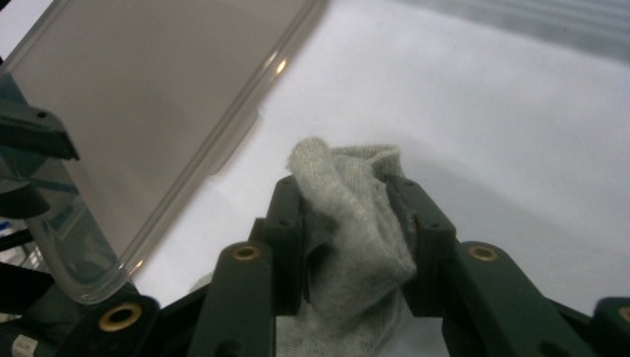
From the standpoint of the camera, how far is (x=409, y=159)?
13.2 cm

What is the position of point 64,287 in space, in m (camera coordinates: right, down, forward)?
(-0.135, 0.058, 0.173)

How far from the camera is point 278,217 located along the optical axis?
78 mm

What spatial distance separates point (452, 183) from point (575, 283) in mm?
47

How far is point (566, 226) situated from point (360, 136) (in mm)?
81

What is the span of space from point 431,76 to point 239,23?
129 mm

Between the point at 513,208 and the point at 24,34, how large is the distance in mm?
468

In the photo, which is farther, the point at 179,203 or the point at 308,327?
the point at 179,203

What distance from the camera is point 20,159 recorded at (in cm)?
24.5

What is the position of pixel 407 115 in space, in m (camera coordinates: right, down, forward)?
(0.041, -0.028, 0.139)

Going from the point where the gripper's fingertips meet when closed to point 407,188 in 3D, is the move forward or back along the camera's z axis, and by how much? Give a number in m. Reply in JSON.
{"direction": "back", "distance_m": 0.020}

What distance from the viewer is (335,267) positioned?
8.2 centimetres

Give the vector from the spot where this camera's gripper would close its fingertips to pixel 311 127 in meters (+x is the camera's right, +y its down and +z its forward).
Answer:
(-0.010, -0.034, 0.044)

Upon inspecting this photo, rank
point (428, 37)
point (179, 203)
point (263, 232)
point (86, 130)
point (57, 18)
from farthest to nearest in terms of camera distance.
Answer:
1. point (57, 18)
2. point (86, 130)
3. point (179, 203)
4. point (428, 37)
5. point (263, 232)

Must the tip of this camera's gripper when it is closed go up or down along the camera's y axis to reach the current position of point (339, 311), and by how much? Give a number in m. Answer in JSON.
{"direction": "down", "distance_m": 0.026}

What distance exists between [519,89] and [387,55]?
59 mm

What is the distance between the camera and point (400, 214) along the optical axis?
8.4cm

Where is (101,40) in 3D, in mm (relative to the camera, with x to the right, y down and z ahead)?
(-178, -117, 268)

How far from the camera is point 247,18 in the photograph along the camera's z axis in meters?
0.20

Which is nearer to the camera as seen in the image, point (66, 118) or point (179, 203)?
point (179, 203)

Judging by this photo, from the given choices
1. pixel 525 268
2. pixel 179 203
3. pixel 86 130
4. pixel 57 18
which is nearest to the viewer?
pixel 525 268

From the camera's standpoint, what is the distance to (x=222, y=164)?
170 mm

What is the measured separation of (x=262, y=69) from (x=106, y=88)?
14.0cm

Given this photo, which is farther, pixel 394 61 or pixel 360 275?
pixel 394 61

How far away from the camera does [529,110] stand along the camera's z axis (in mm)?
120

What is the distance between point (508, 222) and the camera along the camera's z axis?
0.362 feet

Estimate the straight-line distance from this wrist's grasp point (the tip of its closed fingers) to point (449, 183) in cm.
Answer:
4.4
